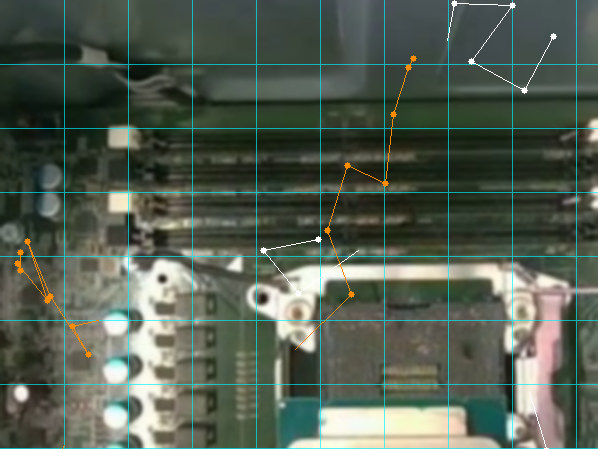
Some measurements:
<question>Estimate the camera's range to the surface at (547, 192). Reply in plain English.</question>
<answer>Maybe 24.7cm.</answer>
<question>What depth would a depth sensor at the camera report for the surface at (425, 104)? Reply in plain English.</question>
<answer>It's roughly 25.4cm from the lens.</answer>
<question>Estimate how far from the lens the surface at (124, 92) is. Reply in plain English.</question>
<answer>25.1cm or so.</answer>
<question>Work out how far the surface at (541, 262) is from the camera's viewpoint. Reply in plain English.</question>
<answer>I'd say 24.8cm.</answer>
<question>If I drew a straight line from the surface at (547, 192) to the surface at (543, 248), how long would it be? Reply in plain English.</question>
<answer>I'd say 1.8cm.</answer>
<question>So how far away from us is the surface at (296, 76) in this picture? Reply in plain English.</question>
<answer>I'd estimate 23.5cm.</answer>
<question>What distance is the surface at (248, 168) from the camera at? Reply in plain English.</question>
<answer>Close to 25.6cm.</answer>
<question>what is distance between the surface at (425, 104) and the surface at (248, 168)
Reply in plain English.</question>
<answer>Roughly 6.1cm in a straight line.</answer>
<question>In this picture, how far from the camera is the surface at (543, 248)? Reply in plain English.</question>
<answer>It's roughly 24.8cm from the lens.</answer>
